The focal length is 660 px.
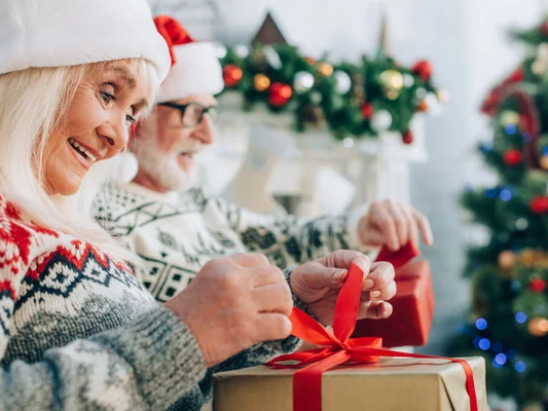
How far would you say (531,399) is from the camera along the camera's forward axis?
3286mm

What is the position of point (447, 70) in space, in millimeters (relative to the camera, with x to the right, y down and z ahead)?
(1105, -860, 4229)

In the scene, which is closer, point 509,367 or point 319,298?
point 319,298

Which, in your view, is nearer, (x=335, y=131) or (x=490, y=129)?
(x=335, y=131)

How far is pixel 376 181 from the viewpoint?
10.4 ft

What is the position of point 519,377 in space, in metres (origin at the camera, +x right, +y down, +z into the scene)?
(1.21, 0.85, 3.27)

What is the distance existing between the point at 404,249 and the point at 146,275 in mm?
564

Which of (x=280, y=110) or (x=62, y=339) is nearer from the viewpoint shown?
(x=62, y=339)

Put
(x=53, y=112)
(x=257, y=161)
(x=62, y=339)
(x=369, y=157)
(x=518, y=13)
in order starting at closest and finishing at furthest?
(x=62, y=339) → (x=53, y=112) → (x=257, y=161) → (x=369, y=157) → (x=518, y=13)

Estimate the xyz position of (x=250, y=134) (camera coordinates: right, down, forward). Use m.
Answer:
(-0.09, -0.28, 2.56)

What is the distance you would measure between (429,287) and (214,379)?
0.72m

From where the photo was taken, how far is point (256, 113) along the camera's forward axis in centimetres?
276

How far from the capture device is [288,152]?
113 inches

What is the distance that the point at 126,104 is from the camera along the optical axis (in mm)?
989

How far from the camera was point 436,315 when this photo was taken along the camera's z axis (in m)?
4.14

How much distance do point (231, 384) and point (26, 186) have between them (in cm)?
37

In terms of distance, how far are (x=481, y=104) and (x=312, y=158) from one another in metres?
1.09

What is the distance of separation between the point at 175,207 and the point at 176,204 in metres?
0.04

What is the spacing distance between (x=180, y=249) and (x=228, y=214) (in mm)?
319

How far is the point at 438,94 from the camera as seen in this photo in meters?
3.02

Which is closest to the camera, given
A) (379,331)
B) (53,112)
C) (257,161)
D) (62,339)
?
(62,339)

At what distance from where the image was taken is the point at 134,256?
1.08 meters

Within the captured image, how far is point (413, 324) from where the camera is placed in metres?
1.22
